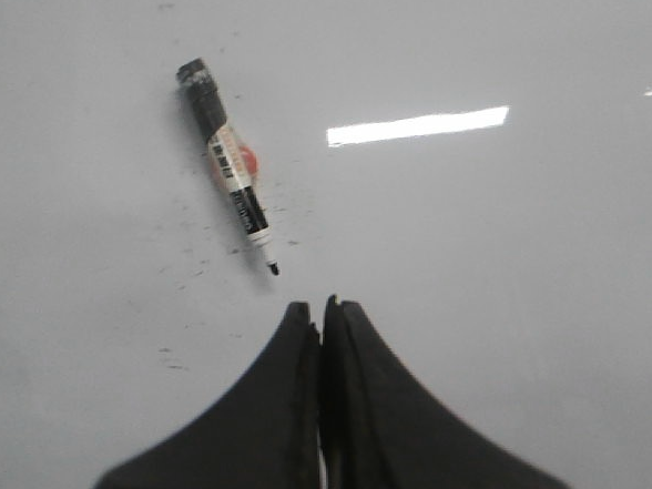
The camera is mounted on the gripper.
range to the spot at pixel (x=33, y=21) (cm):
32.7
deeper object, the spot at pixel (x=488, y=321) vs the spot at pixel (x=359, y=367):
spot at pixel (x=488, y=321)
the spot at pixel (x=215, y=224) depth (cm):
35.2
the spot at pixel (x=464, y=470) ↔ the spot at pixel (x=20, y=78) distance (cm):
36.1
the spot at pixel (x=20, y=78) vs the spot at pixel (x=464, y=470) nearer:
spot at pixel (x=464, y=470)
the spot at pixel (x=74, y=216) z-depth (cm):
34.7
